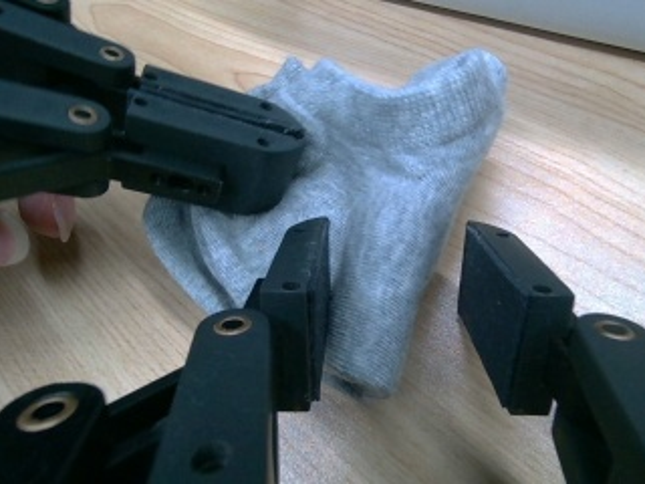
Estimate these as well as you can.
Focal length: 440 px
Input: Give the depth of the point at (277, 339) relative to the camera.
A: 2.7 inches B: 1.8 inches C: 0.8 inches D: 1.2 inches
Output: A: 2.7 inches
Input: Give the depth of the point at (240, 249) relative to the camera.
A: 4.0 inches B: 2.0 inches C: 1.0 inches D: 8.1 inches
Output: A: 4.0 inches
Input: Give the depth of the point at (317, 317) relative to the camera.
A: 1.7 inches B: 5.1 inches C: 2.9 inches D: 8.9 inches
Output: C: 2.9 inches
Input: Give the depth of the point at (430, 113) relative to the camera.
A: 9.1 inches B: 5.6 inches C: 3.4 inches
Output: C: 3.4 inches
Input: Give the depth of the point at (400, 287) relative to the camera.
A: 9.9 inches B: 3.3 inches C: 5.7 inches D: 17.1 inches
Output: B: 3.3 inches
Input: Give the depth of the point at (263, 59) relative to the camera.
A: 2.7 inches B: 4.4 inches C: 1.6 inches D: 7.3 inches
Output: D: 7.3 inches
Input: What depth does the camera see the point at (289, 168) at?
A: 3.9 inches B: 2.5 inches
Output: A: 3.9 inches
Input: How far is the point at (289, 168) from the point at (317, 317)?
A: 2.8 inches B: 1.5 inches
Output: B: 1.5 inches
